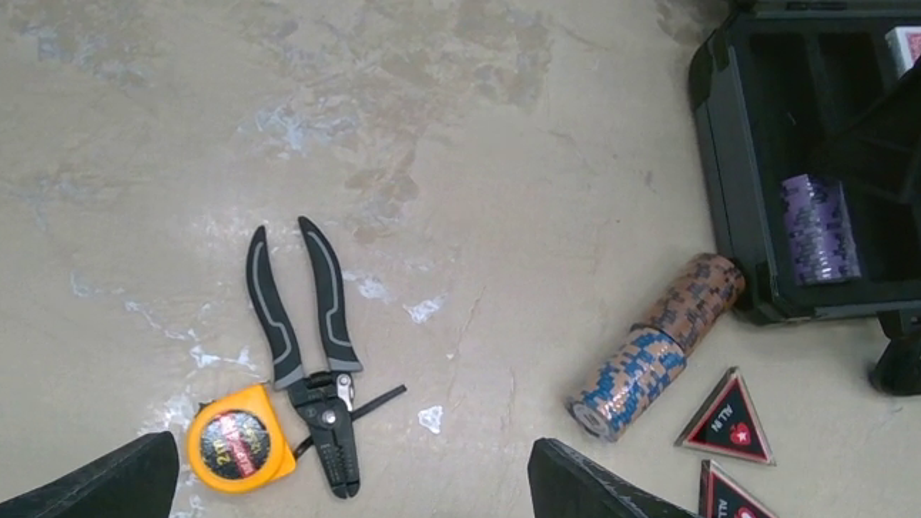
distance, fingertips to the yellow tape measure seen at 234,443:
22.5 cm
